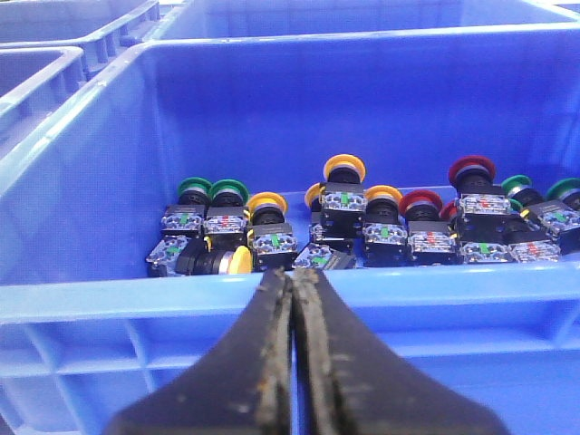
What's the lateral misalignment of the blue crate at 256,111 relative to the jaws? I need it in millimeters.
26 mm left
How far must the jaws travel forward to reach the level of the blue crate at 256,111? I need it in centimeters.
32.0 cm
